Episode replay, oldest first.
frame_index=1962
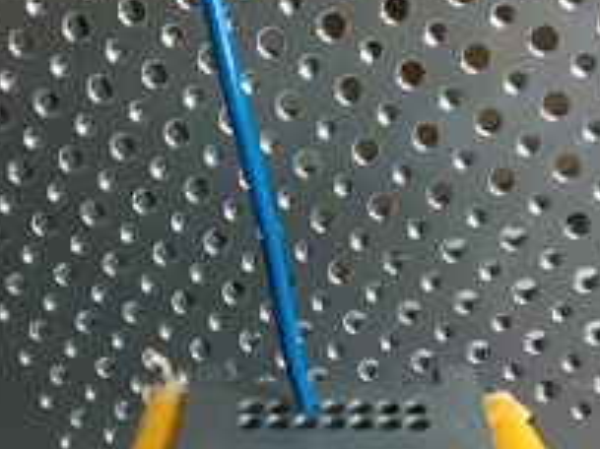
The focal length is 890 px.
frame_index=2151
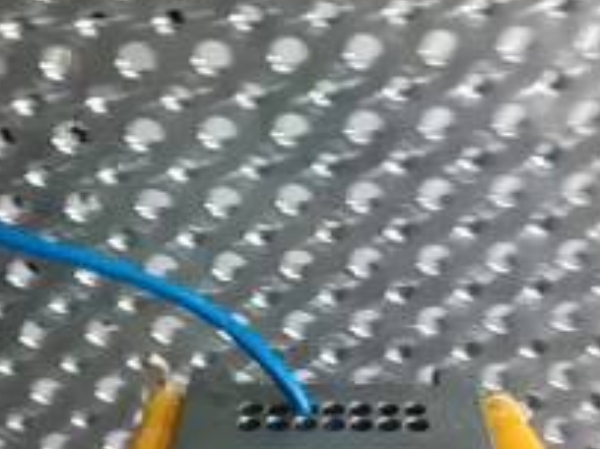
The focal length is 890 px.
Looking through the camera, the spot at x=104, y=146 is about 23.8 cm away.
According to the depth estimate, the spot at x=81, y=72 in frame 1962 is 29.0 cm from the camera.
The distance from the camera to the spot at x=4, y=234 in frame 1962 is 32.0 cm.
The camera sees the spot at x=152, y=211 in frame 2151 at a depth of 24.4 cm.
